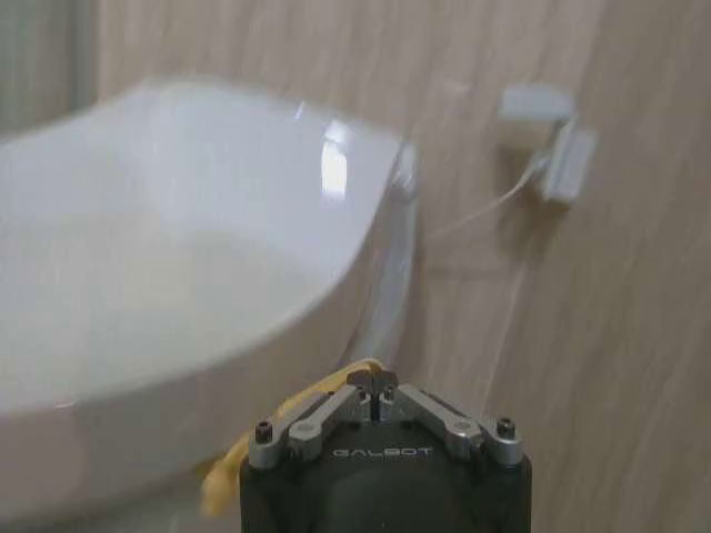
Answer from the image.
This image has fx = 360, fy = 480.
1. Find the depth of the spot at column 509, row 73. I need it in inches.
about 27.5 in
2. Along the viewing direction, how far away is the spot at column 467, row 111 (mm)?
about 722 mm
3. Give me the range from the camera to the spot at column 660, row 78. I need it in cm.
about 51.1 cm
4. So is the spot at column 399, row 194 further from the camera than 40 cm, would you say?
yes
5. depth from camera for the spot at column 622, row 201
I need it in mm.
about 543 mm
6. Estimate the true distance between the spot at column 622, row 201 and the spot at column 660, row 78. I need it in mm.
about 136 mm
